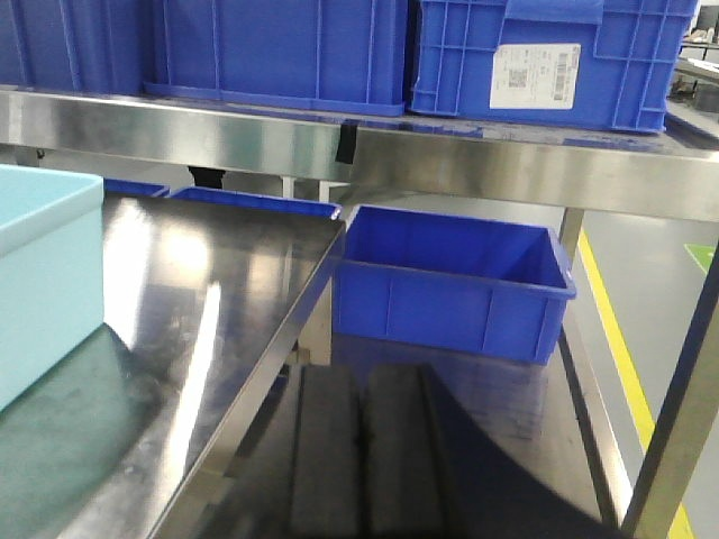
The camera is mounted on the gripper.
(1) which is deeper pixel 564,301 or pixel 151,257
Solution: pixel 564,301
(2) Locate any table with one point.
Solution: 225,280
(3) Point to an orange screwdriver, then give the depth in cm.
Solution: Not found.
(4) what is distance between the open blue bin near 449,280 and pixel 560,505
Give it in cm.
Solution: 96.9
